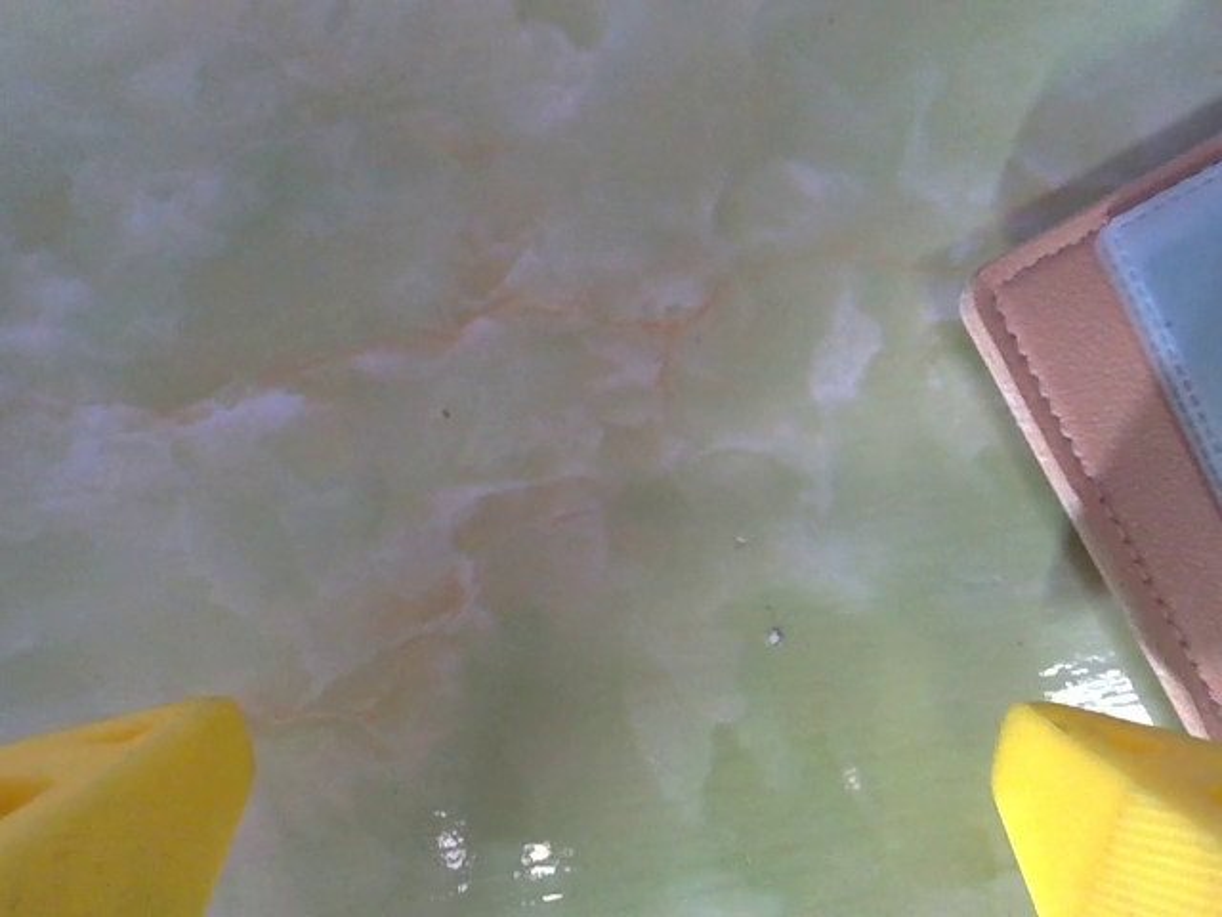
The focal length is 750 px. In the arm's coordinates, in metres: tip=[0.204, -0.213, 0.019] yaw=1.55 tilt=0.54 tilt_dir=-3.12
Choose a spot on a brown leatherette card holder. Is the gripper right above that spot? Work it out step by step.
Brown leatherette card holder: pixel (1045, 316)
Going straight down, the gripper lands at: (621, 675)
Gap right in the image ≈ 0.054 m
Gap up in the image ≈ 0.048 m
Image right, in the arm's axes = (cos(yaw), sin(yaw)) = (cos(1.55), sin(1.55)) = (0.021, 1.000)
Image up, in the arm's axes = (-sin(yaw), cos(yaw)) = (-1.000, 0.021)
Move = gap right · image right + gap up · image up = 0.054 · (0.021, 1.000) + 0.048 · (-1.000, 0.021) = (-0.047, 0.055) m
New position = tip + move = (0.204, -0.213) + (-0.047, 0.055) = (0.157, -0.158) m
Distance to move = √((-0.047)² + 0.055²) = 0.072 m
Lined up (within 0.02 m)? 0.072 ≥ 0.02, so no
